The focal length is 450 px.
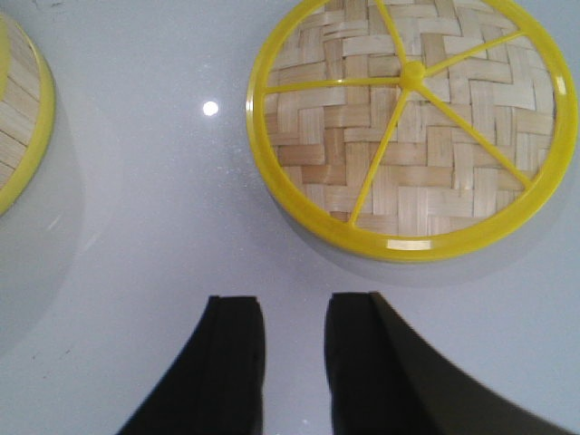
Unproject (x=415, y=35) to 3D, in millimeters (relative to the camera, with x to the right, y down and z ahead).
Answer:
(86, -115, 301)

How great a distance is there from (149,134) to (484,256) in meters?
0.251

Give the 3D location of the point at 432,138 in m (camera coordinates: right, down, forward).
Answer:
(0.091, -0.043, 0.279)

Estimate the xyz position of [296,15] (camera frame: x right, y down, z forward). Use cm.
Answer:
(0.7, -14.1, 33.2)

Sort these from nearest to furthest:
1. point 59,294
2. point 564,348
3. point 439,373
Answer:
point 439,373 < point 564,348 < point 59,294

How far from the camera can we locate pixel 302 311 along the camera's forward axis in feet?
0.952

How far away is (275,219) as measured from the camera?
1.015 ft

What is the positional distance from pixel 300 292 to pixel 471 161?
136mm

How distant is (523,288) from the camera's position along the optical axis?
283 millimetres

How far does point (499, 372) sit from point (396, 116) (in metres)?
0.167

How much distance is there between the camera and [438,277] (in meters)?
0.289

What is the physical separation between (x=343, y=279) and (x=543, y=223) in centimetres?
13.6

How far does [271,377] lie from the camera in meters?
0.280

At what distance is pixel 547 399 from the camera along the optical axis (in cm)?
26.4

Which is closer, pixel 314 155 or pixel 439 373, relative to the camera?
pixel 439 373

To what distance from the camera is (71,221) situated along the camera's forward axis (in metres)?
0.321

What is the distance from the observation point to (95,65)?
14.11 inches

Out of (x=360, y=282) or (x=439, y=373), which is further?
(x=360, y=282)

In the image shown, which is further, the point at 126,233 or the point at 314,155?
the point at 126,233

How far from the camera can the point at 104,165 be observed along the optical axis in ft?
1.090

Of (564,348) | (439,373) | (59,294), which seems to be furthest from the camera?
(59,294)

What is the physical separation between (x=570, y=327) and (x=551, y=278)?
0.031m

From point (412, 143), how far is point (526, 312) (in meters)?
0.126
